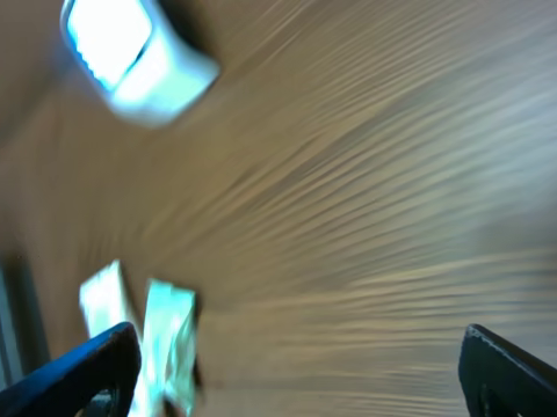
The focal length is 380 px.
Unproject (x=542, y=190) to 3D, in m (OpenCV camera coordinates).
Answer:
(0.153, -0.010, 0.209)

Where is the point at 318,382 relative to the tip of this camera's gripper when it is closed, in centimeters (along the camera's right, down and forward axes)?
(3.0, 11.4, 22.4)

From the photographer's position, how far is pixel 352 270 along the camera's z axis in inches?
11.39

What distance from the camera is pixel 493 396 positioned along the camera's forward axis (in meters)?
0.078

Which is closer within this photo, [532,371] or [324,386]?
[532,371]

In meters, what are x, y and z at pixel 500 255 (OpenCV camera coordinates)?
(0.138, 0.029, 0.225)

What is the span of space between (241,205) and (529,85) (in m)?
0.240

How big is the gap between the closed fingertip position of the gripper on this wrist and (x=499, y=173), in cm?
19.0

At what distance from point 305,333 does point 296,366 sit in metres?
0.035

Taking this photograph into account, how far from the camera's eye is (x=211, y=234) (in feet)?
1.258

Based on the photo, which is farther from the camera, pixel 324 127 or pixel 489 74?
pixel 324 127

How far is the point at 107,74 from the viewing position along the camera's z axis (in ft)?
1.132

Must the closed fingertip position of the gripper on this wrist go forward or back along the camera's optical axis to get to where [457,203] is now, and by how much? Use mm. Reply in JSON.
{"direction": "forward", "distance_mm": 143}

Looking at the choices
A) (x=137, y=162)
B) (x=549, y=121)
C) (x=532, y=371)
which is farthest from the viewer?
(x=137, y=162)

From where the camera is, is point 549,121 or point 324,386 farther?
point 324,386

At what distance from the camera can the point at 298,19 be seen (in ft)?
0.980

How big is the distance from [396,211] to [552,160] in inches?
3.85

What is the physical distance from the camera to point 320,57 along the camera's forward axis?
0.290 m

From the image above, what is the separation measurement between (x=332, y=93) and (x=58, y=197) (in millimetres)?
486

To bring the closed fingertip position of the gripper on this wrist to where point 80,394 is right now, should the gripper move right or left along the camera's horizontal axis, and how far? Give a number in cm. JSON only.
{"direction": "left", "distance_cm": 4.2}

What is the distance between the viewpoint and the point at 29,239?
0.669 m

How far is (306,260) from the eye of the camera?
0.314 metres

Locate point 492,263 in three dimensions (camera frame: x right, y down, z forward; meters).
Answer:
(0.134, 0.035, 0.228)

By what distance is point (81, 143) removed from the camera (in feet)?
1.734

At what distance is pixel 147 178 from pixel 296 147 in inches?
8.35

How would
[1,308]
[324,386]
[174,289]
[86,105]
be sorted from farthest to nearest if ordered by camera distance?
[1,308], [86,105], [174,289], [324,386]
